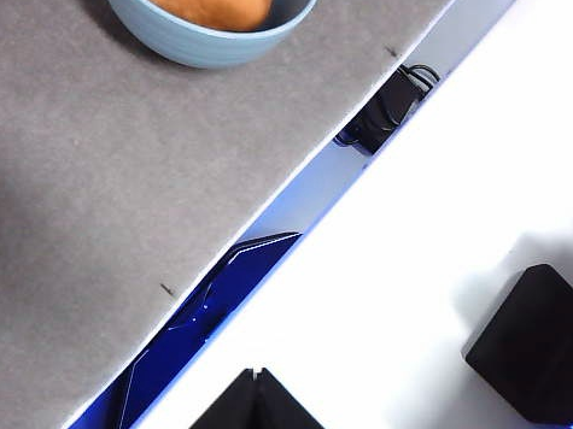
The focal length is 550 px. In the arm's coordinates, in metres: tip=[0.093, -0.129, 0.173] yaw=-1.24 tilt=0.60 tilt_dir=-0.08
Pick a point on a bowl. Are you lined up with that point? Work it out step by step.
Bowl: at (211, 43)
Spot straight below the gripper: (171, 392)
Offset right in the picture ≈ 0.010 m
Offset up in the picture ≈ 0.168 m
Picture right, in the arm's axes = (cos(yaw), sin(yaw)) = (cos(-1.24), sin(-1.24)) = (0.325, -0.946)
Picture up, in the arm's axes = (-sin(yaw), cos(yaw)) = (0.946, 0.325)
Move = offset right × picture right + offset up × picture up = 0.010 × (0.325, -0.946) + 0.168 × (0.946, 0.325) = (0.162, 0.045) m
New position = tip + move = (0.093, -0.129) + (0.162, 0.045) = (0.255, -0.084) m
Distance to move = √(0.162² + 0.045²) = 0.168 m
Lined up (within 0.02 m)? 0.168 ≥ 0.02, so no
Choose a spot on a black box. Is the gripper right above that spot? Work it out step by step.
Black box: at (547, 347)
Spot straight below the gripper: (171, 392)
Offset right in the picture ≈ 0.225 m
Offset up in the picture ≈ 0.023 m
Picture right, in the arm's axes = (cos(yaw), sin(yaw)) = (cos(-1.24), sin(-1.24)) = (0.325, -0.946)
Picture up, in the arm's axes = (-sin(yaw), cos(yaw)) = (0.946, 0.325)
Move = offset right × picture right + offset up × picture up = 0.225 × (0.325, -0.946) + 0.023 × (0.946, 0.325) = (0.095, -0.205) m
New position = tip + move = (0.093, -0.129) + (0.095, -0.205) = (0.188, -0.334) m
Distance to move = √(0.095² + (-0.205)²) = 0.226 m
Lined up (within 0.02 m)? 0.226 ≥ 0.02, so no
